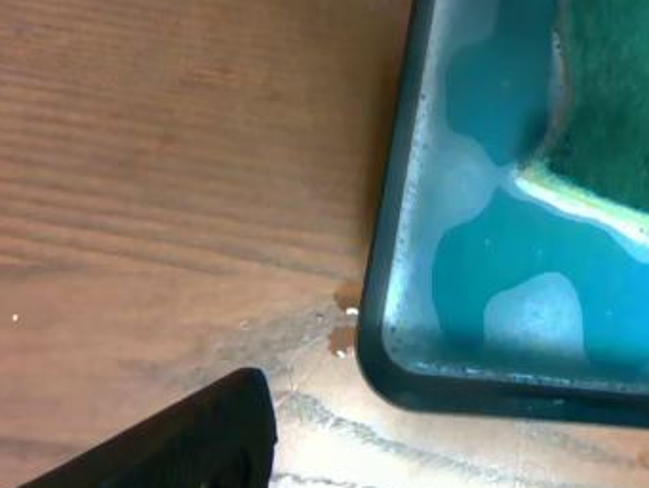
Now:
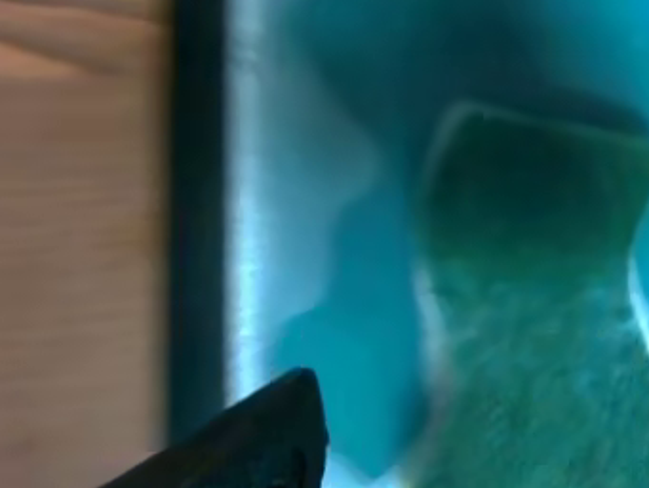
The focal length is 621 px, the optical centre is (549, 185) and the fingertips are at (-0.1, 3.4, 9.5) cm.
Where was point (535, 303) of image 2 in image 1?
[639, 50]
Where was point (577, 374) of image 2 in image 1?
out of view
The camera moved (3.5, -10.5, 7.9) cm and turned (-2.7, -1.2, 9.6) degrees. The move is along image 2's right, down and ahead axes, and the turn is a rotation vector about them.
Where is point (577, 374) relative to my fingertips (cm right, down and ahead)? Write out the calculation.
In image 1: out of view, so can't triangulate
Depth by eye ≈ 19.2 cm
Right of the camera = (x - centre x) · depth / focal length = (577 - 549) · 19.2 / 621 = 0.9 cm
Down from the camera = (y - centre y) · depth / focal length = (374 - 185) · 19.2 / 621 = 5.8 cm
Offset = (right, down, depth) - fingertips = (0.9, 5.8, 19.2) - (-0.1, 3.4, 9.5) = (1.0, 2.4, 9.7) cm
Between the fingers? no
